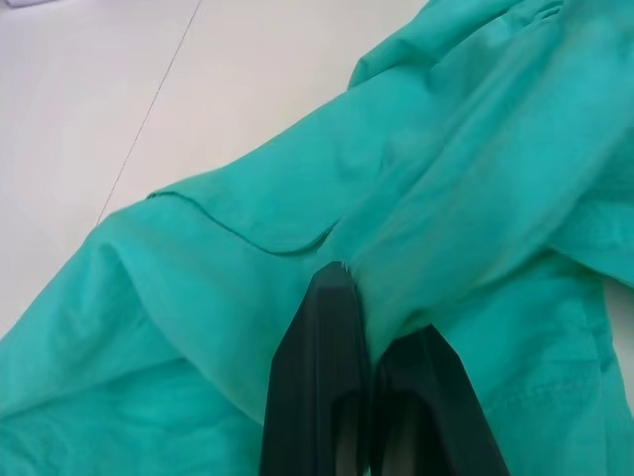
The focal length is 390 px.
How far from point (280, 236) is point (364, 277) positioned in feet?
0.193

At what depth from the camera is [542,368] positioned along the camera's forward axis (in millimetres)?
104

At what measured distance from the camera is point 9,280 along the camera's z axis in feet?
0.665

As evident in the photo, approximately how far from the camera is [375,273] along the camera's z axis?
3.00 inches

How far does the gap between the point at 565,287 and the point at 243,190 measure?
109mm

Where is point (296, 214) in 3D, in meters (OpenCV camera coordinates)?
(-0.008, -0.009, 0.136)

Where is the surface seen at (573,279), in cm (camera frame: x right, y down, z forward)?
(7.3, 1.1, 11.2)

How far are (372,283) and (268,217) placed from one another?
0.069 metres

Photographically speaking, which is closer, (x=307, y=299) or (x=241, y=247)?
(x=307, y=299)

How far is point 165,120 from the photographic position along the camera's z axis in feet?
0.837

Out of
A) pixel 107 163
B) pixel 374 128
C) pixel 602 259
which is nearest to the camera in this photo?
pixel 602 259

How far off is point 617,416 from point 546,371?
0.72 inches

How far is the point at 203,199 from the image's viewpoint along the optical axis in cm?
14.3

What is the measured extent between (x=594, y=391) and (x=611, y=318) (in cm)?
2.2

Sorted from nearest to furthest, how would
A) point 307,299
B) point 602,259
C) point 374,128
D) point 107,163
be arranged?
point 307,299 < point 602,259 < point 374,128 < point 107,163

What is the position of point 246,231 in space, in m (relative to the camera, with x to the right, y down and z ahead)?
(-0.025, -0.003, 0.133)

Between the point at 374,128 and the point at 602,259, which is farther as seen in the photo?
the point at 374,128

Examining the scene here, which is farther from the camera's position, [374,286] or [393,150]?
[393,150]

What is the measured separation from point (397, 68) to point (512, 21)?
0.047 metres

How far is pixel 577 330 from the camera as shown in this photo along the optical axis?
10.7 cm

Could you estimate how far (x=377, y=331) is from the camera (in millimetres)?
66

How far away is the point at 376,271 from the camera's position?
7.6cm

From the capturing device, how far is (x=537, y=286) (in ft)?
0.365
